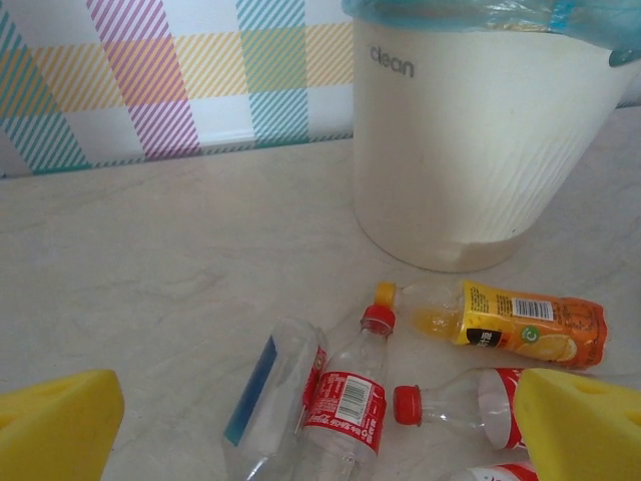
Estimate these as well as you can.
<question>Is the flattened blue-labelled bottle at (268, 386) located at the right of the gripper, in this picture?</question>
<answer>No.</answer>
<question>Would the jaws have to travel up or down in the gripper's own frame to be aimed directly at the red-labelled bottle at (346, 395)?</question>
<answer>Down.</answer>
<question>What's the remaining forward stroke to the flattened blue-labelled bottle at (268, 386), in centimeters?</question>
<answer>~16.9 cm.</answer>
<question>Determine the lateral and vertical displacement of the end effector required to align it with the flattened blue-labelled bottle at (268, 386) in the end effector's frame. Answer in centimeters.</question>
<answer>3.8 cm to the left, 17.4 cm down.</answer>
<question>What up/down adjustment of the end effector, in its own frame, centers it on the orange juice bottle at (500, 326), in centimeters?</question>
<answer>14.9 cm down.</answer>
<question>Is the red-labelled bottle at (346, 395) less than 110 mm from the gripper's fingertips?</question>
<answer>No.</answer>
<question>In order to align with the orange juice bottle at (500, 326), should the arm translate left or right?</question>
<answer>Right.</answer>
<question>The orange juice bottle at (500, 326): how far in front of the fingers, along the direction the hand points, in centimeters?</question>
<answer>~21.3 cm.</answer>
